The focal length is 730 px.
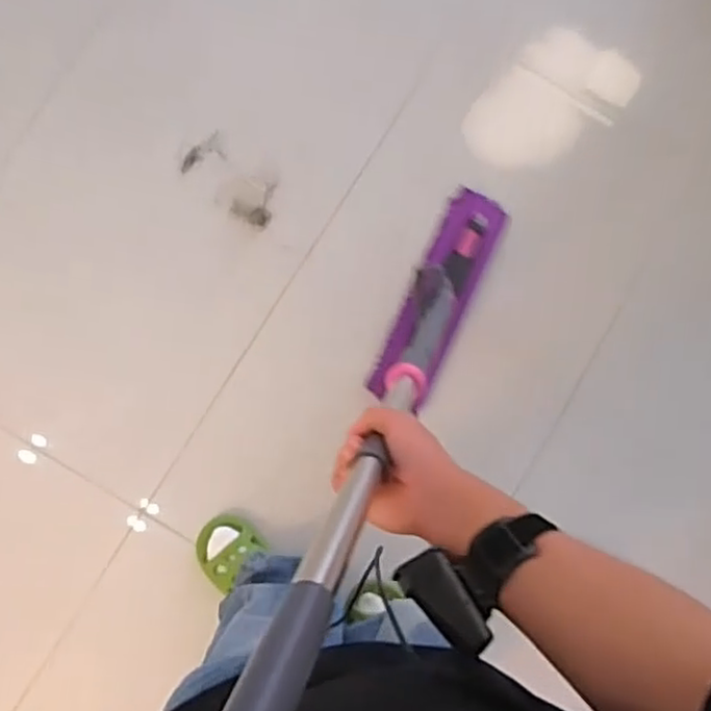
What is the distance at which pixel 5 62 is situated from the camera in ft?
7.821

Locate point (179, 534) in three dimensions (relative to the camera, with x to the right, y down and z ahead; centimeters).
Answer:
(-31.7, 33.2, 131.5)

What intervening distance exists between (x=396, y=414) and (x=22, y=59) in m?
2.324

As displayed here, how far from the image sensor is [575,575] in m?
0.436

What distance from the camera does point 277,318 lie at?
140.4 centimetres

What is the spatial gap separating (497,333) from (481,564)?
836 mm

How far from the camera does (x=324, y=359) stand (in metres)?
1.390

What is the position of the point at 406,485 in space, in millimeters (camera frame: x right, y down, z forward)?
(39, 98, 531)

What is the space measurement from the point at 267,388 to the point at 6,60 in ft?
5.429

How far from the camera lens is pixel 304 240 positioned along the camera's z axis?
1.414 m

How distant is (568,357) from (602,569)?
868 mm

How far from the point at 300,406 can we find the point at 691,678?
1.057m

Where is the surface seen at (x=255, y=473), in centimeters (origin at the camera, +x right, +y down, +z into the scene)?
(-18.4, 22.7, 136.2)

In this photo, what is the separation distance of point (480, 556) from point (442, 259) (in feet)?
3.149

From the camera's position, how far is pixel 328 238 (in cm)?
139.3

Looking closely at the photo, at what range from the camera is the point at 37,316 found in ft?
7.772

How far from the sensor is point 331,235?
138.8cm

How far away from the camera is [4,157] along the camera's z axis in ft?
7.750
